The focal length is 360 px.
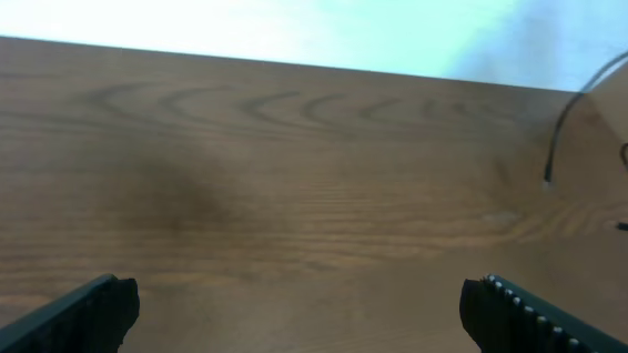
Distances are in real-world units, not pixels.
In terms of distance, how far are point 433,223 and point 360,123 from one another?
191mm

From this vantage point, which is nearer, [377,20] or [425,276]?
[425,276]

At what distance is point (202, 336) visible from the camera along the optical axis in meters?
0.350

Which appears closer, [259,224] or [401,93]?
[259,224]

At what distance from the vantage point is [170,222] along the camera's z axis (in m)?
0.396

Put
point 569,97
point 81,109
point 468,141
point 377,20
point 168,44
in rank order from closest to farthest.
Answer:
point 81,109 < point 168,44 < point 377,20 < point 468,141 < point 569,97

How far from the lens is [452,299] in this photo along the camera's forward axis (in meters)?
0.472

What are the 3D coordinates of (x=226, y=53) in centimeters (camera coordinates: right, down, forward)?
(-13.6, -19.2, 55.4)

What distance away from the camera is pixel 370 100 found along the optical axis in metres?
0.625

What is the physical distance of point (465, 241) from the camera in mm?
532

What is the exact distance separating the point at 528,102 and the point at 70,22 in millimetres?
871

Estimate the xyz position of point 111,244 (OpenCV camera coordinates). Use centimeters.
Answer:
(-20.8, 7.0, 36.3)

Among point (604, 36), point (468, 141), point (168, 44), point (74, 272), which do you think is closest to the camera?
point (74, 272)

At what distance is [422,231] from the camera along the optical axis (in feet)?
1.686

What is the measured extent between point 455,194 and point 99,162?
501mm

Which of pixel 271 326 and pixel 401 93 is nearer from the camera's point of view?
pixel 271 326

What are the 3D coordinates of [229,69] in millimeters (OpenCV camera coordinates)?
(-131, -165, 548)

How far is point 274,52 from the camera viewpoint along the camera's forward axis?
0.575 m

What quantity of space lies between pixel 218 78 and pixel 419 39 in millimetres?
354

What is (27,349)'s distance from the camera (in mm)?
63

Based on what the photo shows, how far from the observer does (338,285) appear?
1.404 ft

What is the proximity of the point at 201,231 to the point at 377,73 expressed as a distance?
442 mm

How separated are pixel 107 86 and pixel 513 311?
512mm
